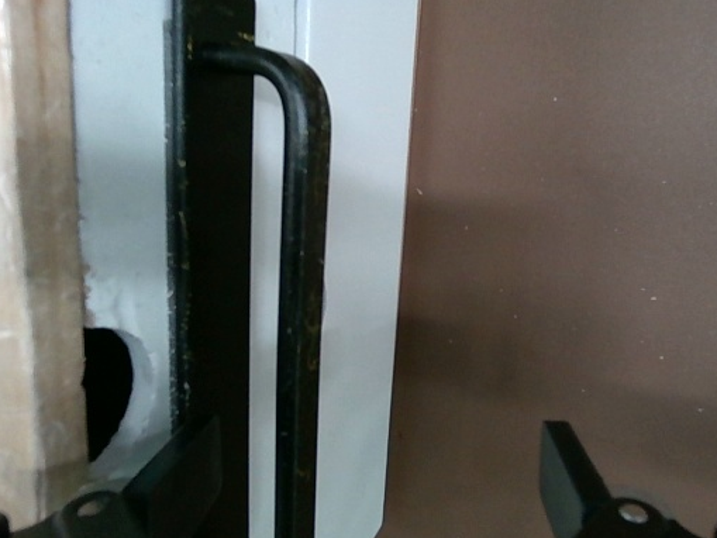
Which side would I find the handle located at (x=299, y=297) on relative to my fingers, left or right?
left
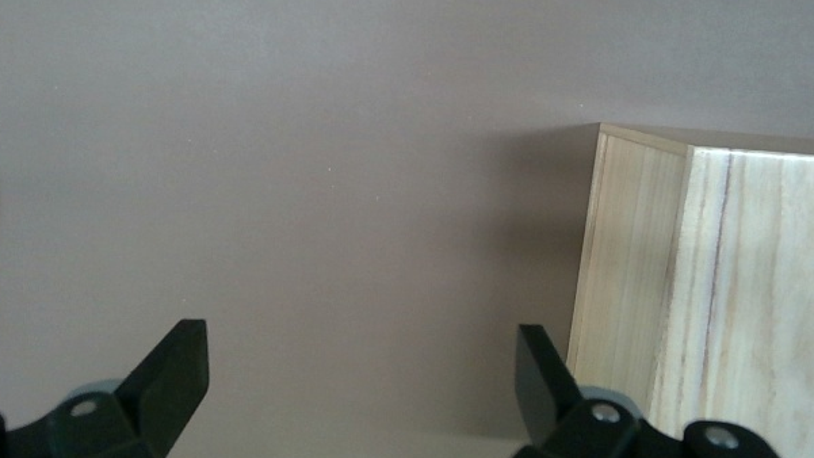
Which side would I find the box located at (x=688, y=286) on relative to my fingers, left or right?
right
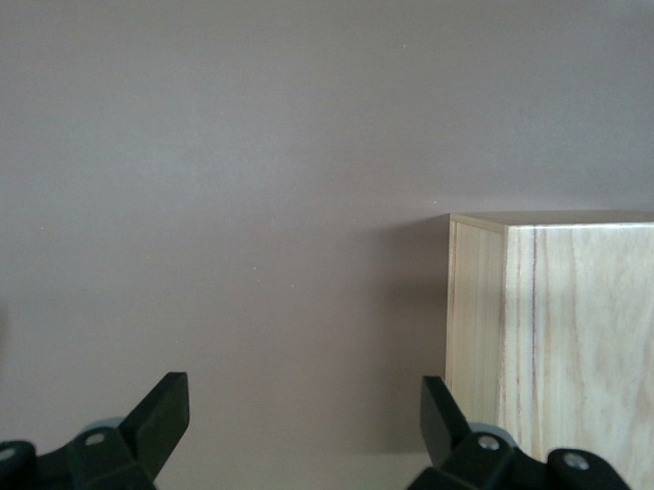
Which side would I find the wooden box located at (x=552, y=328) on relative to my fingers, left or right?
right
